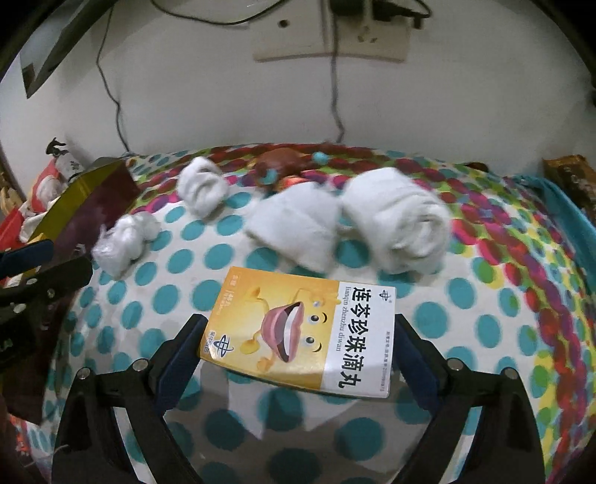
**i need the depth for the point at 373,228
Measure in cm. Use a full sentence.**
Measured from the camera, the point at 373,228 is 11.7 centimeters away.

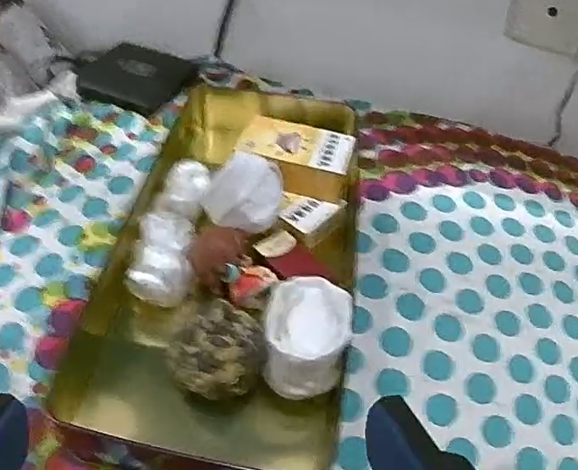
**i need the depth for the point at 129,269
Measure in cm. Use a full sentence.**
Measured from the camera, the point at 129,269 is 34.5 centimeters away.

